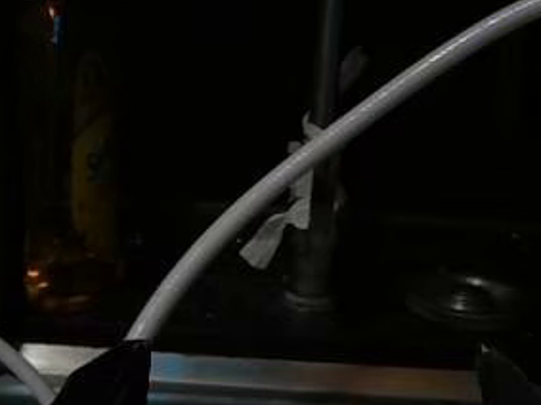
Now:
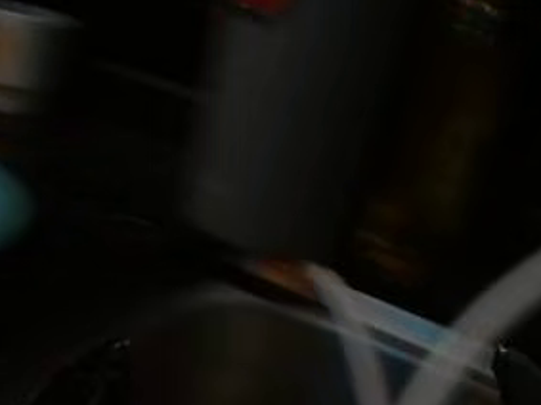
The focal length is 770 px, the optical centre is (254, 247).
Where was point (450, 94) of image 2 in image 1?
[52, 120]
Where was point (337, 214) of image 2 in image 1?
out of view
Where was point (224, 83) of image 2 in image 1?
out of view
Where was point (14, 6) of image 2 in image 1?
out of view
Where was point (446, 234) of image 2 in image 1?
[102, 256]
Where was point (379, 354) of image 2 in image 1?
hidden
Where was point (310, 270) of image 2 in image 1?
out of view
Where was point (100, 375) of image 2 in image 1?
on the gripper
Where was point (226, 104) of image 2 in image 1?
out of view
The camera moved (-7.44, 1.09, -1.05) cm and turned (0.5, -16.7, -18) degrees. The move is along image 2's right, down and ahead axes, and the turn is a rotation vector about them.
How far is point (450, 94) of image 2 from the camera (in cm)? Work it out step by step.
Same point in image 1: (52, 120)
Lens distortion: small
Without the rotation = (52, 120) rotated by (-0.5, 16.7, 18) degrees = (324, 110)
Shift in x = 324 − 450 = -126 px
Pixels from centre = 324 − 254 = 70 px
Depth = (focal length × move right − pixels from centre × move ahead) ÷ shift = (770 × (-7.44) − 70 × (-1.05)) ÷ (-126) = (-5728.8 − (-73.5)) ÷ (-126) = -5655.3 ÷ (-126) = 44.9 cm
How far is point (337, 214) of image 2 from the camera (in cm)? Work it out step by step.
Same point in image 1: out of view, so can't triangulate
Depth ≈ 46.2 cm
